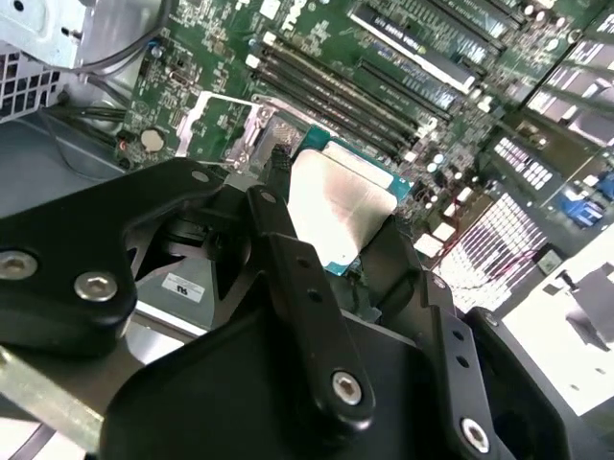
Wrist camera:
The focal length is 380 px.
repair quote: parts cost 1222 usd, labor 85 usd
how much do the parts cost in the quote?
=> 1222 usd
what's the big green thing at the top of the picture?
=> a computer motherboard
How far is the point at (317, 49) from me, looking through this camera?
=> The depth is 299 millimeters.
What's the z-distance of the cpu at pixel (342, 207) from the camera?
=> I'd say 148 millimeters.
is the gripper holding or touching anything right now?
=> it seems to be holding a flat processor with a silver metal top between its fingers.
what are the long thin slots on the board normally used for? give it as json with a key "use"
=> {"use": "plugging in memory modules"}
